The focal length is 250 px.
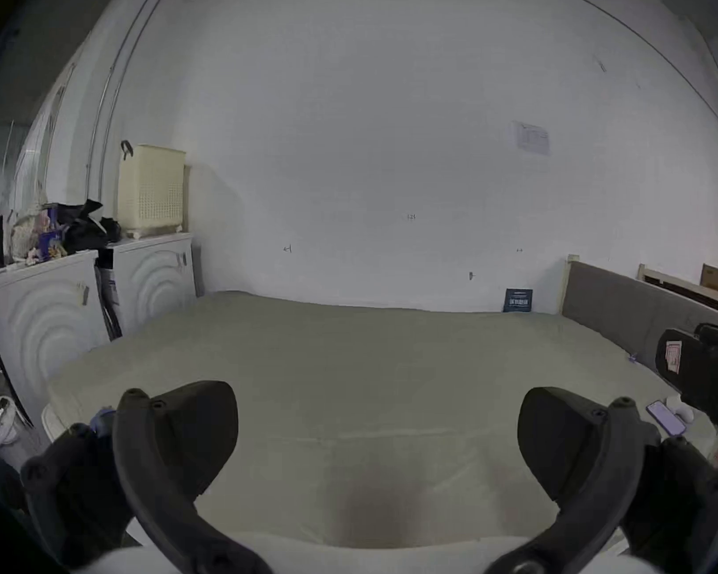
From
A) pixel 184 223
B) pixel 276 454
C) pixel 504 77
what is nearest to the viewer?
pixel 276 454

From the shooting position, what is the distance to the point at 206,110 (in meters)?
1.149

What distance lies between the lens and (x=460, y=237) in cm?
116.2

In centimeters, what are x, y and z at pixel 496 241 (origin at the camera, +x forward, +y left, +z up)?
(113.9, -70.0, 23.0)

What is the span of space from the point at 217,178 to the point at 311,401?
134.7 centimetres

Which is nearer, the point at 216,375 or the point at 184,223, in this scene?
the point at 216,375

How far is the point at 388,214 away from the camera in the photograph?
1184 millimetres

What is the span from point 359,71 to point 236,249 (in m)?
1.207

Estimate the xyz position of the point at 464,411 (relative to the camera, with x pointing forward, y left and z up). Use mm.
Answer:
(526, -247, -307)

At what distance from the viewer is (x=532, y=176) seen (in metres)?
1.020

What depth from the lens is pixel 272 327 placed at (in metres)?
0.951

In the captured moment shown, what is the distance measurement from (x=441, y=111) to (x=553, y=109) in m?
0.718

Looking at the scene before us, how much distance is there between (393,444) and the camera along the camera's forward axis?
1.463 feet

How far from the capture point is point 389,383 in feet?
2.139

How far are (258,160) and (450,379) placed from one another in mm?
1367

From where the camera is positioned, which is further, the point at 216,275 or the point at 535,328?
the point at 216,275

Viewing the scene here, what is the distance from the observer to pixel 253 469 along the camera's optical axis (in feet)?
1.193

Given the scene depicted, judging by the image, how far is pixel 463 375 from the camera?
2.201 feet

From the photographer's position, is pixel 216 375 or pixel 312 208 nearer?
pixel 216 375

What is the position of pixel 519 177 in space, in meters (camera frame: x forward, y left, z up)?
(1.035, -0.828, 0.563)

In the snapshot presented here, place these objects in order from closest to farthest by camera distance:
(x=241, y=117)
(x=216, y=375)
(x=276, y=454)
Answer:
(x=276, y=454)
(x=216, y=375)
(x=241, y=117)

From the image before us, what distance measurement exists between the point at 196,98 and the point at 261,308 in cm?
149.1

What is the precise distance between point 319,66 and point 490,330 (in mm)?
1606
